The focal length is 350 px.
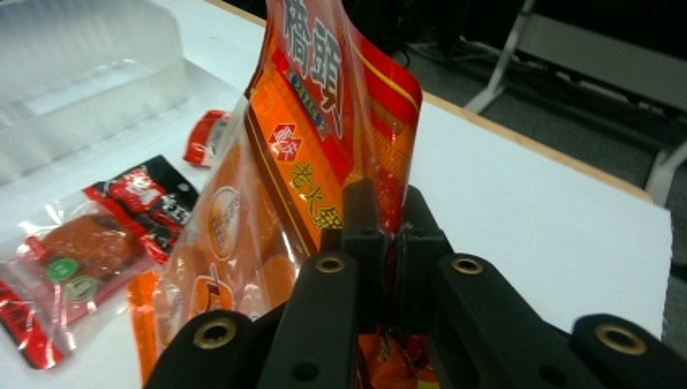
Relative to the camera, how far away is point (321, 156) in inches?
4.69

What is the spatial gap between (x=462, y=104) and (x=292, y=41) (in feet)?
5.419

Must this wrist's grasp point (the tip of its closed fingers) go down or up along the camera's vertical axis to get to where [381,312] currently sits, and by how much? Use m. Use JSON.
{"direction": "down", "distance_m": 0.021}

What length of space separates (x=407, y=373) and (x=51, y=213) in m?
0.335

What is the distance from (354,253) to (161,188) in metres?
0.278

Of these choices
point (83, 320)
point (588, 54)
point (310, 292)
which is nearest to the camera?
point (310, 292)

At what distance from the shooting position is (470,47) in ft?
6.356

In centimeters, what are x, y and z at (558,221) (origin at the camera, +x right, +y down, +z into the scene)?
(20.7, 2.6, 33.7)

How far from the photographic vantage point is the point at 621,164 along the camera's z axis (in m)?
1.437

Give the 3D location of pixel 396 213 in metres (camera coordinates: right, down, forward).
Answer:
(0.014, 0.005, 0.093)

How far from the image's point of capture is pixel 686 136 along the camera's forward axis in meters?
1.610

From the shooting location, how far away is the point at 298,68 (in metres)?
0.126

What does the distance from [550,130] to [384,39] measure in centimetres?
88.8

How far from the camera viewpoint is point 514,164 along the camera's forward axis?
0.389m

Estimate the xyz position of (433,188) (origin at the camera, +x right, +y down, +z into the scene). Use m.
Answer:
(0.091, -0.005, 0.354)

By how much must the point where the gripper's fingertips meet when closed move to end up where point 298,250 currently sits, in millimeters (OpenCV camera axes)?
(-24, 13, 7)

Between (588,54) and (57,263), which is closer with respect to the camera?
(57,263)

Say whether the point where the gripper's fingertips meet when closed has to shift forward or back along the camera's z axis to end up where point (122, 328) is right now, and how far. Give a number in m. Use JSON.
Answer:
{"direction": "forward", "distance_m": 0.126}

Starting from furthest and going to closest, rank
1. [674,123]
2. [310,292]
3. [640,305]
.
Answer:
[674,123], [640,305], [310,292]

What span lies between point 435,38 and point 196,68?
6.091 ft

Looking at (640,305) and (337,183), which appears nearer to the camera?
(337,183)

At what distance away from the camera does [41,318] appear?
0.741ft

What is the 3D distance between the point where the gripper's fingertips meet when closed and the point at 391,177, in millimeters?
20

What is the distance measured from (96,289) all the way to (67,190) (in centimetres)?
12.6

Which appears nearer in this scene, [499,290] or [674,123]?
[499,290]

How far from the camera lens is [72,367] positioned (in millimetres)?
220

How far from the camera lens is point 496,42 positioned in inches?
74.58
